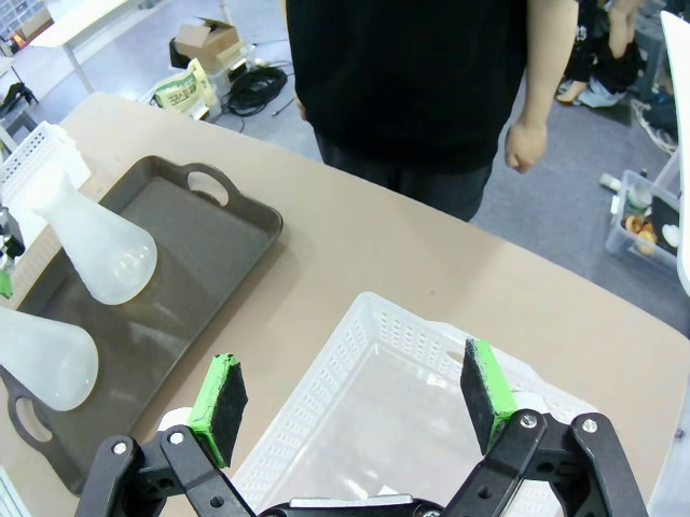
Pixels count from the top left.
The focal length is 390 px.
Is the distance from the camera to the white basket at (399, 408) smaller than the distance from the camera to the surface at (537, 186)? Yes.
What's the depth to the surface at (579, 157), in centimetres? Estimated at 154.1 centimetres.
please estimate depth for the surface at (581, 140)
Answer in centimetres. The camera is 159.3 centimetres from the surface at (581, 140).
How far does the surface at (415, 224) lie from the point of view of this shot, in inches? Somewhere near 16.6 inches.
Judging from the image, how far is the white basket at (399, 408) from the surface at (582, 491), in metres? Looks like 0.267 metres.
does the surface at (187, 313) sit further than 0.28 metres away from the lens Yes.
